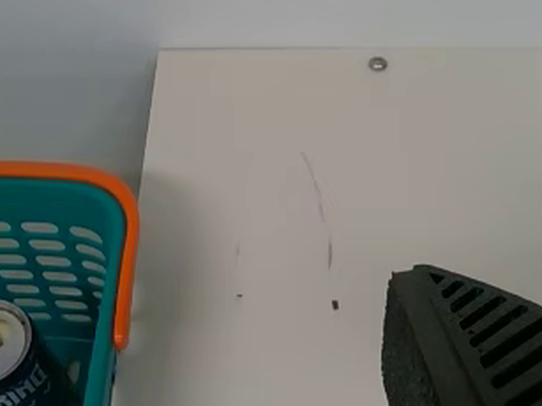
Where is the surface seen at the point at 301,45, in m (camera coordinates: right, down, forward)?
(0.022, -0.121, 0.538)

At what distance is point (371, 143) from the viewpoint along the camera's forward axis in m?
0.486

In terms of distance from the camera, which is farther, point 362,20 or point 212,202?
point 362,20

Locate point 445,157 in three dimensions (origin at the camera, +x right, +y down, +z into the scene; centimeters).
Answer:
(11.8, -3.0, 47.9)

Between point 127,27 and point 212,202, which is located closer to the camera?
point 212,202

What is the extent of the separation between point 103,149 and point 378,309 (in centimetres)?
32.7

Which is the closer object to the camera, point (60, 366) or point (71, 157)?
point (60, 366)

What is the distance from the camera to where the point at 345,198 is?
45.9cm

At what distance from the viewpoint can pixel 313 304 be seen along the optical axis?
16.33 inches

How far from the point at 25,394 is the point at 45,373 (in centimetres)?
1.8

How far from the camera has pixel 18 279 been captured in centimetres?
49.6

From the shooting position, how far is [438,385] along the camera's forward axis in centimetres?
9.1

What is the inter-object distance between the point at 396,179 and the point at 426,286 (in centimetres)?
36.1

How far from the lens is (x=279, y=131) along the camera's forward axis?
49.3 cm

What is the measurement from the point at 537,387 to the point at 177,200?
0.384m

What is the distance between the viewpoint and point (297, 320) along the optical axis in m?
0.409

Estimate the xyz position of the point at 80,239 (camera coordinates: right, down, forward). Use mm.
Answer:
(-127, 24, 451)

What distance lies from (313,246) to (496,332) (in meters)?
0.338

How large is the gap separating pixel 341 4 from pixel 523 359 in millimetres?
449

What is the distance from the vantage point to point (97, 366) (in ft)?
1.069

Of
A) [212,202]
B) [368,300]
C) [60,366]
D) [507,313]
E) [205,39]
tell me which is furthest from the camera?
[205,39]

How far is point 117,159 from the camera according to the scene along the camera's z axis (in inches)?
25.15

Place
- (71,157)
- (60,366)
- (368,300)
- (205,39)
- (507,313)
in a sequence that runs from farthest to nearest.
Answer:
(71,157) > (205,39) > (60,366) > (368,300) > (507,313)
